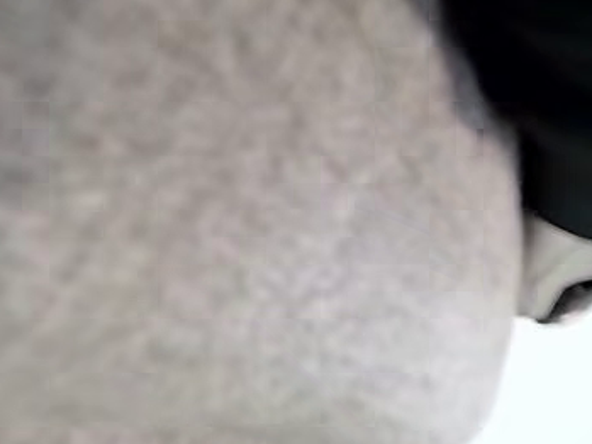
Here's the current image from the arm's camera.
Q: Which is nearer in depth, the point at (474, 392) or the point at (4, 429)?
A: The point at (4, 429)
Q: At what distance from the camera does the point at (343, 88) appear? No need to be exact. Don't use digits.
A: Fifty-three millimetres
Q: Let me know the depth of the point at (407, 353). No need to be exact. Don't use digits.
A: Sixty-seven millimetres
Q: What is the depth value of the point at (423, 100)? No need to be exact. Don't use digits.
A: Fifty-eight millimetres
